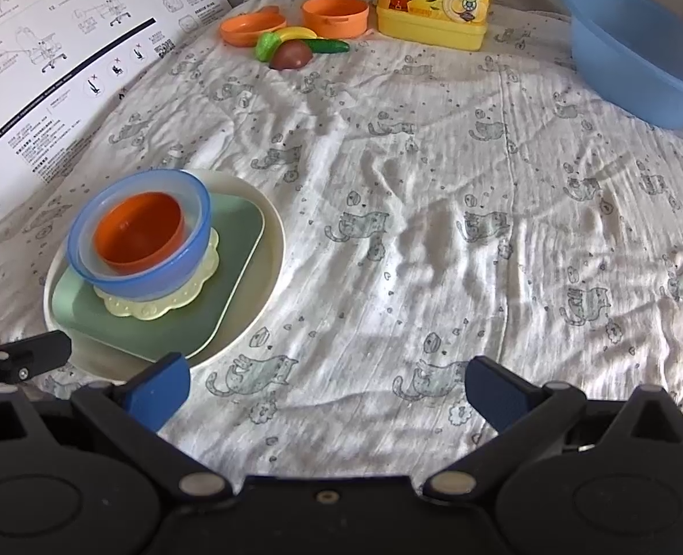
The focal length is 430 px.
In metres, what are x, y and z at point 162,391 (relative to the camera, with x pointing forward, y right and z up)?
(0.107, -0.048, -0.032)

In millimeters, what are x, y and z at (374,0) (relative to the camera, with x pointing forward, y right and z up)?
(571, 56, 433)

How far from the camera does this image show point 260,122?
0.403 meters

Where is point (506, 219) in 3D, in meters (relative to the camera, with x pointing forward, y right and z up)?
(0.324, 0.133, 0.045)

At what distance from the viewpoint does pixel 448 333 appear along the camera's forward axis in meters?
0.273

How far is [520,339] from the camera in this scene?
0.872 ft

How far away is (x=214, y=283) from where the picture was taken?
0.912 feet

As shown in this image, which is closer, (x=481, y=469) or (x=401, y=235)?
(x=481, y=469)

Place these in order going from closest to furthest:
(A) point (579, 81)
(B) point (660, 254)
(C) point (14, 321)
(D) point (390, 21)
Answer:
(C) point (14, 321), (B) point (660, 254), (A) point (579, 81), (D) point (390, 21)

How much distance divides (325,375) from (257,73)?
1.225 feet

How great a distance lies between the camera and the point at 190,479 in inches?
2.24

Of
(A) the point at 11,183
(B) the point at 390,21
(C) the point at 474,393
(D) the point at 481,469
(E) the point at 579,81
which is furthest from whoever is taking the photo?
(B) the point at 390,21

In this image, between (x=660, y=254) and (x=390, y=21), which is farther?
(x=390, y=21)

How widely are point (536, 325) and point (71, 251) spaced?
32.1 cm

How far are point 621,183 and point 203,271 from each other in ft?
1.286

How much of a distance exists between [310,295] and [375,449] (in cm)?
11.2

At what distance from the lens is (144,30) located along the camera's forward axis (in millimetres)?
520

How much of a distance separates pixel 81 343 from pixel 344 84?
1.166 ft

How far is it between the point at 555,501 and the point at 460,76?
497 millimetres

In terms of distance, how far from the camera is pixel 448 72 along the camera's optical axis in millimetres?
458

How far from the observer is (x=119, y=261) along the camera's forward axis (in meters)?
0.256

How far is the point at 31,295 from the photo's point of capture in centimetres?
28.7

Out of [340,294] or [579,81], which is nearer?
[340,294]
